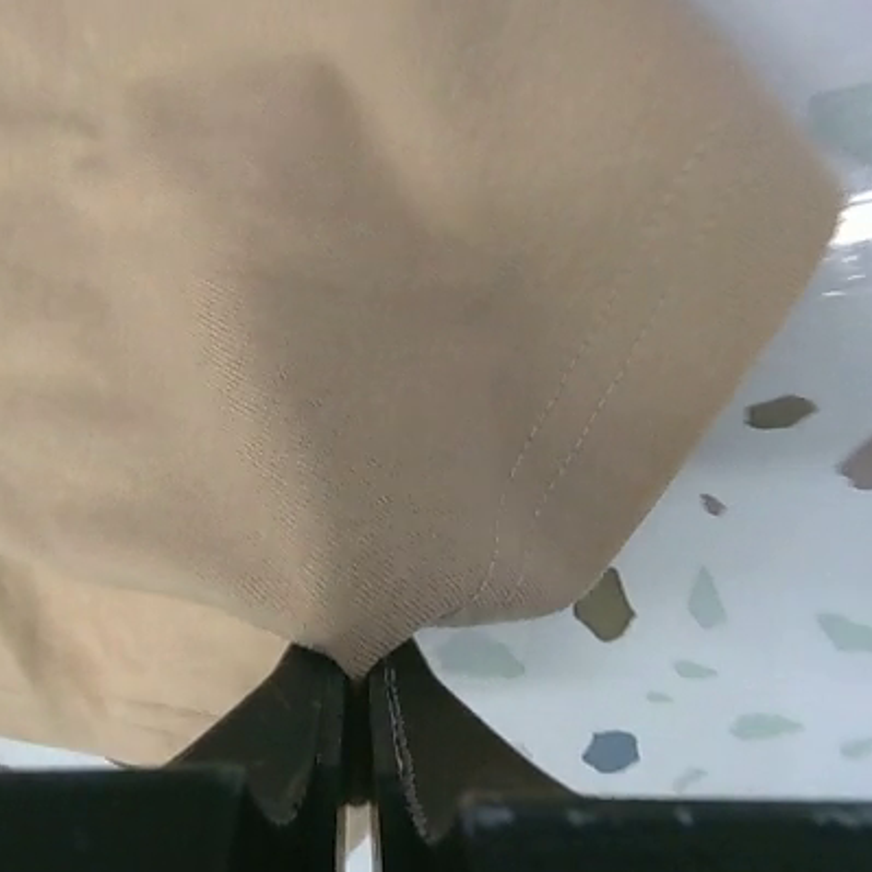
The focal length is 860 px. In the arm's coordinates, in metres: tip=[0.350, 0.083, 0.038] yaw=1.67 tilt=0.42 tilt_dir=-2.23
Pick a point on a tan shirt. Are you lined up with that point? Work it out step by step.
Tan shirt: pixel (199, 307)
Going straight down, the gripper lands at: (409, 522)
Offset right in the image ≈ -0.032 m
Offset up in the image ≈ 0.047 m
Image right, in the arm's axes = (cos(yaw), sin(yaw)) = (cos(1.67), sin(1.67)) = (-0.099, 0.995)
Image up, in the arm's axes = (-sin(yaw), cos(yaw)) = (-0.995, -0.099)
Move = offset right × image right + offset up × image up = -0.032 × (-0.099, 0.995) + 0.047 × (-0.995, -0.099) = (-0.044, -0.036) m
Target = tip + move = (0.350, 0.083) + (-0.044, -0.036) = (0.306, 0.047) m
Distance to move = √((-0.044)² + (-0.036)²) = 0.057 m
Lined up (within 0.02 m)? 0.057 ≥ 0.02, so no
